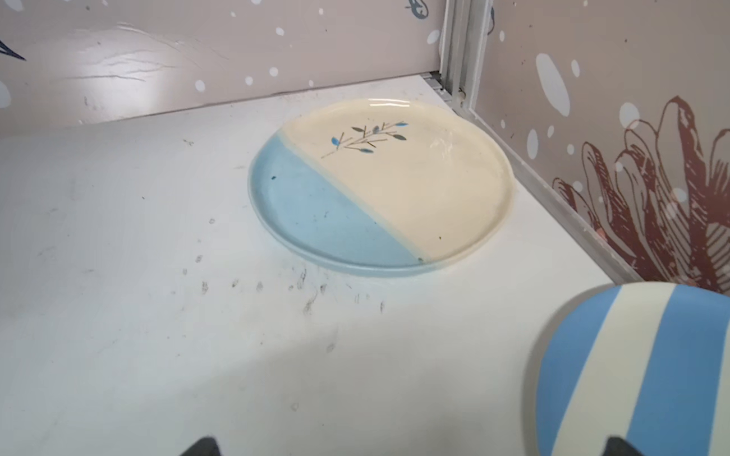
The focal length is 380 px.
The surface at [304, 100] is how far from the camera?
Answer:
41.3 cm
Estimate how far the surface at [37, 347] lies from the surface at [47, 406] in the physical scene.
Answer:
3.8 cm
Say the depth of the surface at [37, 347].
Answer:
22.6 cm
So how far away from us is the surface at [280, 371] in this picture?
Answer:
20.9 cm
Which is further off, the surface at [47, 406] or the surface at [335, 14]?
Answer:
The surface at [335, 14]
Could you check which is nearer to the camera, the surface at [368, 7] or the surface at [612, 218]?
Answer:
The surface at [612, 218]
dist the surface at [335, 14] to the surface at [280, 371]?
Answer:
38.7 cm
